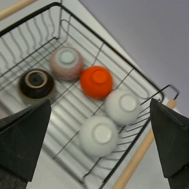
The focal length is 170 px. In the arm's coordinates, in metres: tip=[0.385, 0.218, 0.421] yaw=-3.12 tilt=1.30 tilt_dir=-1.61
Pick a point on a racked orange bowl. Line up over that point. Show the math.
Racked orange bowl: at (96, 82)
Going straight down, the gripper lands at: (75, 143)
Error right in the image ≈ 0.046 m
Error up in the image ≈ 0.169 m
Image right, in the arm's axes = (cos(yaw), sin(yaw)) = (cos(-3.12), sin(-3.12)) = (-1.000, -0.022)
Image up, in the arm's axes = (-sin(yaw), cos(yaw)) = (0.022, -1.000)
Move = error right * image right + error up * image up = 0.046 * (-1.000, -0.022) + 0.169 * (0.022, -1.000) = (-0.042, -0.170) m
Target = tip + move = (0.385, 0.218) + (-0.042, -0.170) = (0.343, 0.048) m
Distance to move = sqrt((-0.042)^2 + (-0.170)^2) = 0.175 m
Lined up before the move (within 0.02 m)? 0.175 >= 0.02, so no
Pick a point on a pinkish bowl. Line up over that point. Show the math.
Pinkish bowl: at (67, 62)
Going straight down, the gripper lands at: (75, 143)
Error right in the image ≈ -0.045 m
Error up in the image ≈ 0.223 m
Image right, in the arm's axes = (cos(yaw), sin(yaw)) = (cos(-3.12), sin(-3.12)) = (-1.000, -0.022)
Image up, in the arm's axes = (-sin(yaw), cos(yaw)) = (0.022, -1.000)
Move = error right * image right + error up * image up = -0.045 * (-1.000, -0.022) + 0.223 * (0.022, -1.000) = (0.050, -0.222) m
Target = tip + move = (0.385, 0.218) + (0.050, -0.222) = (0.435, -0.004) m
Distance to move = sqrt(0.050^2 + (-0.222)^2) = 0.228 m
Lined up before the move (within 0.02 m)? 0.228 >= 0.02, so no
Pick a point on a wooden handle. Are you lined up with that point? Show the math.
Wooden handle: at (3, 13)
Going straight down, the gripper lands at: (75, 143)
Error right in the image ≈ -0.200 m
Error up in the image ≈ 0.265 m
Image right, in the arm's axes = (cos(yaw), sin(yaw)) = (cos(-3.12), sin(-3.12)) = (-1.000, -0.022)
Image up, in the arm's axes = (-sin(yaw), cos(yaw)) = (0.022, -1.000)
Move = error right * image right + error up * image up = -0.200 * (-1.000, -0.022) + 0.265 * (0.022, -1.000) = (0.206, -0.261) m
Target = tip + move = (0.385, 0.218) + (0.206, -0.261) = (0.591, -0.043) m
Distance to move = sqrt(0.206^2 + (-0.261)^2) = 0.333 m
Lined up (within 0.02 m)? 0.333 >= 0.02, so no
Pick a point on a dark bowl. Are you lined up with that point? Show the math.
Dark bowl: at (36, 83)
Going straight down, the gripper lands at: (75, 143)
Error right in the image ≈ -0.121 m
Error up in the image ≈ 0.143 m
Image right, in the arm's axes = (cos(yaw), sin(yaw)) = (cos(-3.12), sin(-3.12)) = (-1.000, -0.022)
Image up, in the arm's axes = (-sin(yaw), cos(yaw)) = (0.022, -1.000)
Move = error right * image right + error up * image up = -0.121 * (-1.000, -0.022) + 0.143 * (0.022, -1.000) = (0.124, -0.140) m
Target = tip + move = (0.385, 0.218) + (0.124, -0.140) = (0.509, 0.078) m
Distance to move = sqrt(0.124^2 + (-0.140)^2) = 0.187 m
Lined up (within 0.02 m)? 0.187 >= 0.02, so no
